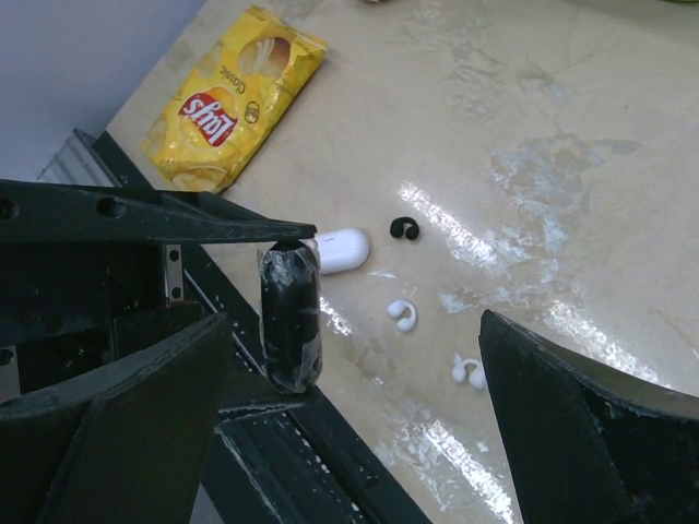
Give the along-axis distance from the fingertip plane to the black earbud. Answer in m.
0.202

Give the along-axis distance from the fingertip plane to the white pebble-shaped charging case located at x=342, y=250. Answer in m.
0.185

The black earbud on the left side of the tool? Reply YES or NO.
NO

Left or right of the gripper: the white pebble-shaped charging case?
left

